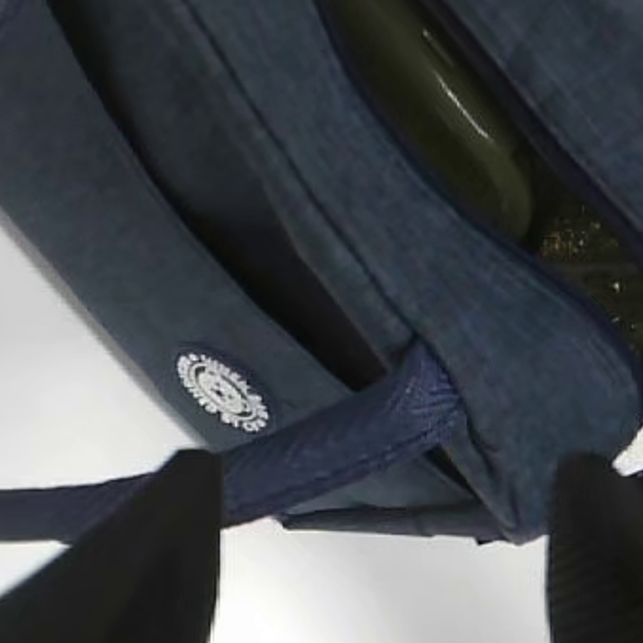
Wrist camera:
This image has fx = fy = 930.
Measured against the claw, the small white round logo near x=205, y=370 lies left.
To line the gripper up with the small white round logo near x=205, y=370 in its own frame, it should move 56 millimetres left and 55 millimetres down.
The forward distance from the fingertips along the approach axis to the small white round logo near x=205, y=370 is 161 millimetres.
